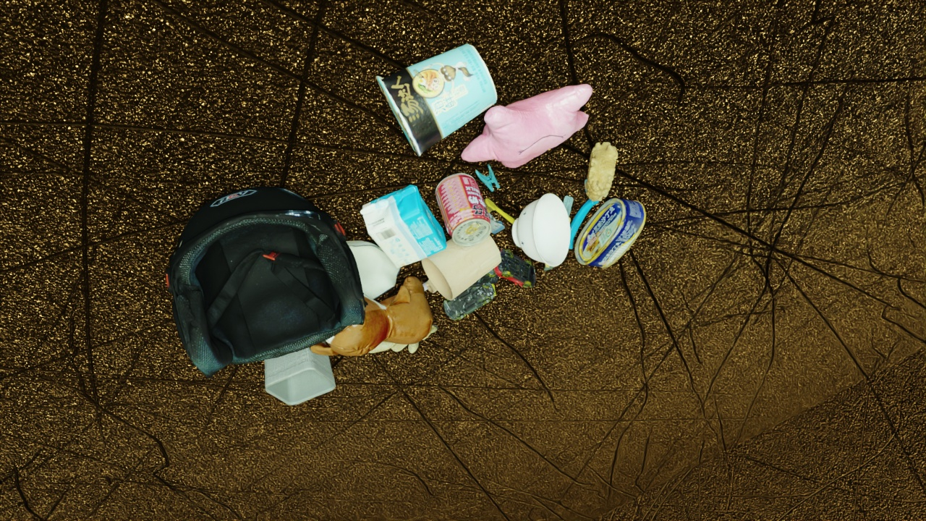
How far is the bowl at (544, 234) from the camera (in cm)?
108.9
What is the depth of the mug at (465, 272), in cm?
109.4
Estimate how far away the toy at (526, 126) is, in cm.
91.0
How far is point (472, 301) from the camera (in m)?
1.221
